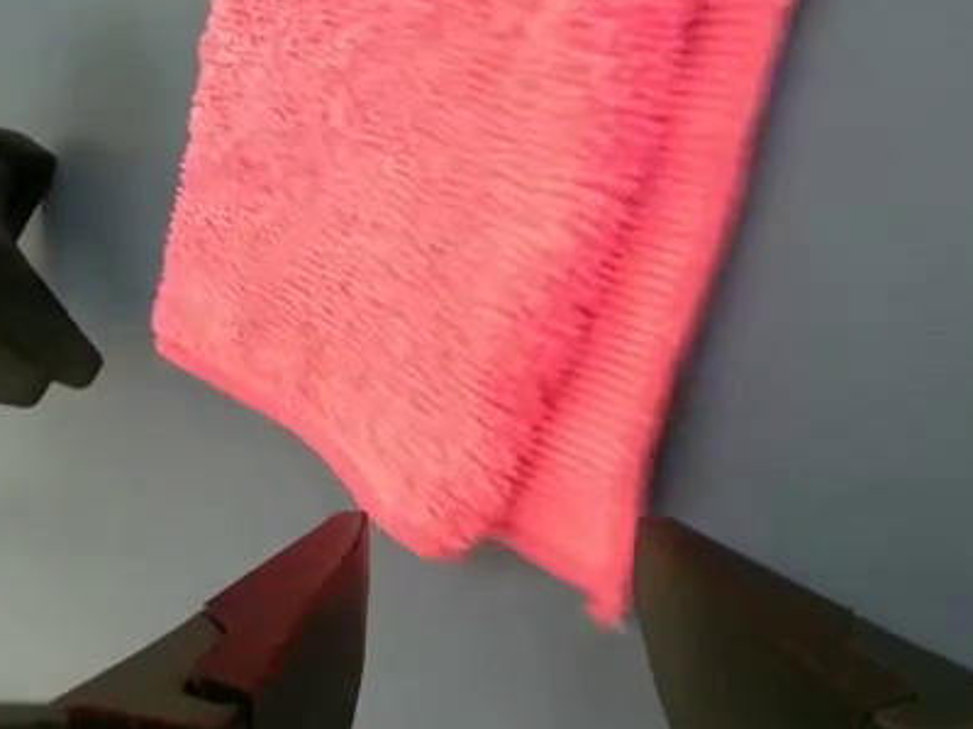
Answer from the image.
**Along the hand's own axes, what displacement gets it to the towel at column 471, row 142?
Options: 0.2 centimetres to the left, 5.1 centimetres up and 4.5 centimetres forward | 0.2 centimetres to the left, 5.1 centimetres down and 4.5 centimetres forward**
0.2 centimetres to the left, 5.1 centimetres up and 4.5 centimetres forward

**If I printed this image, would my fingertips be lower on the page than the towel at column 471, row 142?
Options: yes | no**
yes

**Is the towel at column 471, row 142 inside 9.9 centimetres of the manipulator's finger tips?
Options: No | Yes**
Yes

